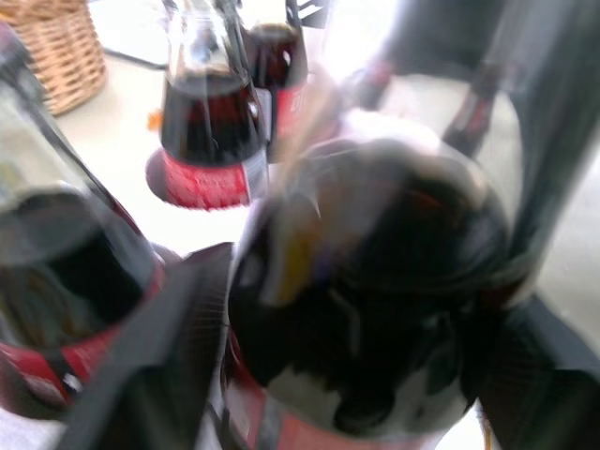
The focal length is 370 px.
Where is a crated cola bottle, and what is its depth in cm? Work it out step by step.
Location: (211, 135)
Edge pixels: (164, 108), (256, 100)
Span in the image = √((256 − 164)² + (108 − 100)²) = 92 px
True span ≈ 4.0 cm
Distance = focal length × true span ÷ span in the image = 370 × 4.0 ÷ 92 = 16.1 cm
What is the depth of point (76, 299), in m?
0.098
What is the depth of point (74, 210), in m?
0.096
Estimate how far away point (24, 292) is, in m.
0.093
